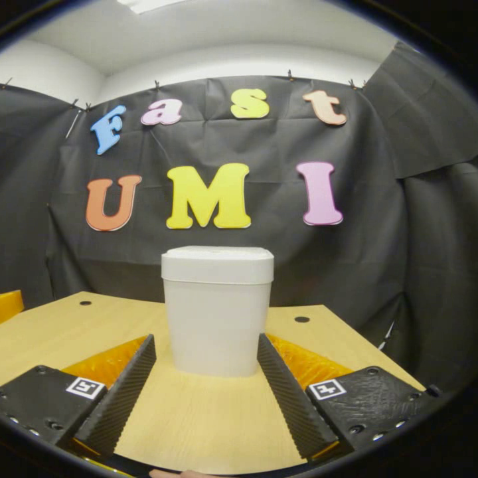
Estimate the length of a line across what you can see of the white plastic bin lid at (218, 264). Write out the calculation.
True span ≈ 19.4 cm
Opposite edges: (161, 263), (273, 266)
Apparent span = √((273 − 161)² + (266 − 263)²) = 112 px
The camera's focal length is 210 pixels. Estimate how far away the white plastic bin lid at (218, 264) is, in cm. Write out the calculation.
Distance = focal length × true span ÷ apparent span = 210 × 19.4 ÷ 112 = 36.4 cm
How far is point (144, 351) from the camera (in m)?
0.121
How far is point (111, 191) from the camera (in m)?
0.940
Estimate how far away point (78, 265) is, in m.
0.960
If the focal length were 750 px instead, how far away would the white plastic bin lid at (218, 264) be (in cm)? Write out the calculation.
Distance = focal length × true span ÷ apparent span = 750 × 19.4 ÷ 112 = 129.9 cm
